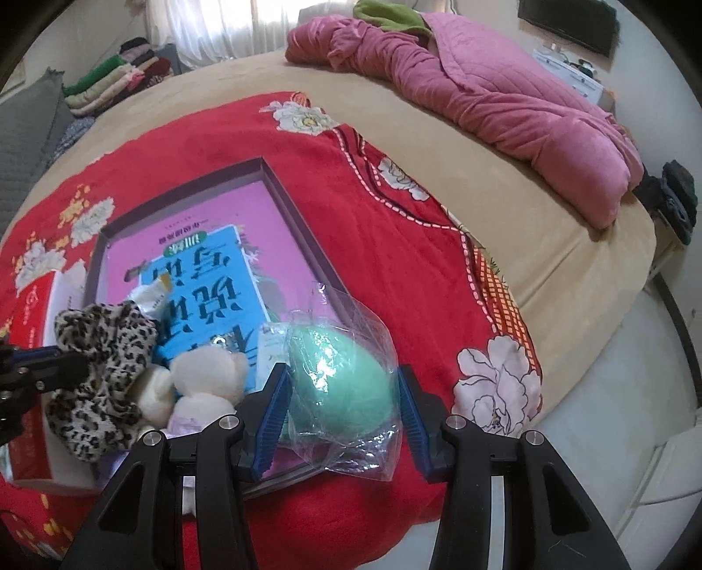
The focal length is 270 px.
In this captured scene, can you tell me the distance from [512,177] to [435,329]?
0.32m

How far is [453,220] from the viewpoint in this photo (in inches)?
9.36

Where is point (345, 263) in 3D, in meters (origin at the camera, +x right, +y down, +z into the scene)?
(0.000, -0.030, 0.218)

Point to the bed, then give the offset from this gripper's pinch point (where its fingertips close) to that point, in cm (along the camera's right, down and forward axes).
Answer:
[571, 245], offset (29.5, -10.8, 13.0)

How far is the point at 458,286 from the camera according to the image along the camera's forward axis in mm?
215

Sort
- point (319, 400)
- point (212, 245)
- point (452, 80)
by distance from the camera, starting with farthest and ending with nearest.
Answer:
point (452, 80) > point (212, 245) > point (319, 400)

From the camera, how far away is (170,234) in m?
0.24

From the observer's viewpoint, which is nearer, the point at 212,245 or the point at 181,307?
the point at 181,307

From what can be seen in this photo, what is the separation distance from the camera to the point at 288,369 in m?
0.11

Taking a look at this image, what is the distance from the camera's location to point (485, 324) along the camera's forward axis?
0.635 ft

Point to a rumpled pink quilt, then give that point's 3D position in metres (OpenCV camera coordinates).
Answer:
(483, 96), at (0.246, -0.364, 0.335)

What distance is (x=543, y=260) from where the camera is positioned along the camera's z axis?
0.24m

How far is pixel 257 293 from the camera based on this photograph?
0.683ft

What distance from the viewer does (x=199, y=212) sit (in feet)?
0.85

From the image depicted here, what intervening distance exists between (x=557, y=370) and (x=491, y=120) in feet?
1.34

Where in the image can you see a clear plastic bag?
(342, 377)

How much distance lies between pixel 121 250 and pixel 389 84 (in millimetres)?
760

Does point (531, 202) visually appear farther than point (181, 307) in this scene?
Yes

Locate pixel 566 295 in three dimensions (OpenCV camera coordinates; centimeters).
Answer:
(23.5, -0.5, 21.9)
